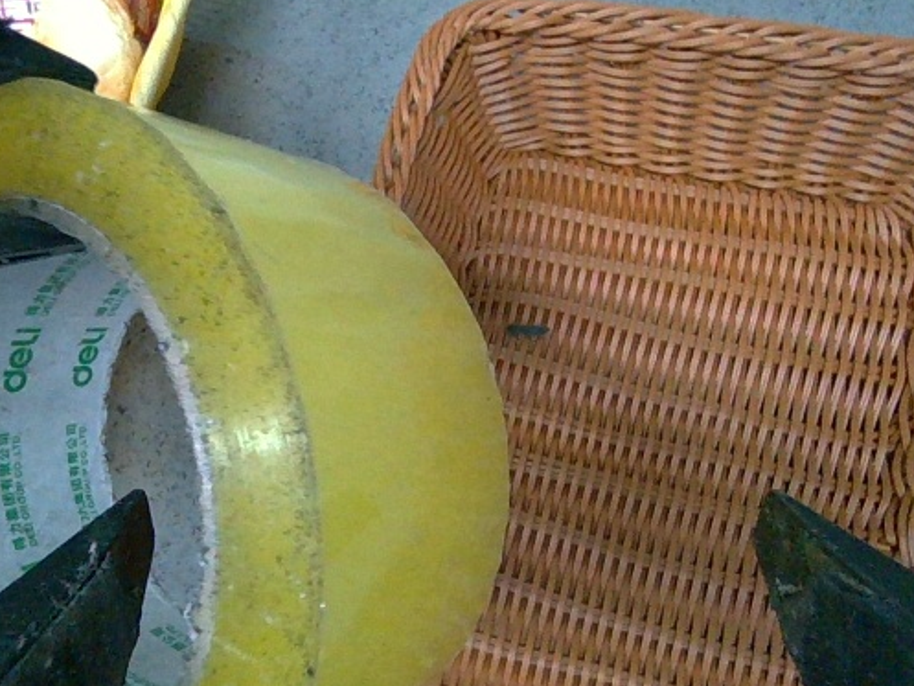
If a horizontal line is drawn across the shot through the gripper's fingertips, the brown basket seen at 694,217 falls above it.
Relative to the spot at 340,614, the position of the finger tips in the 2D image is higher.
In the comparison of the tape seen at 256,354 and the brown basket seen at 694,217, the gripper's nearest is the tape.
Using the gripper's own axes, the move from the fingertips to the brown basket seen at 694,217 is 0.122 m right, 0.036 m down and 0.213 m forward.
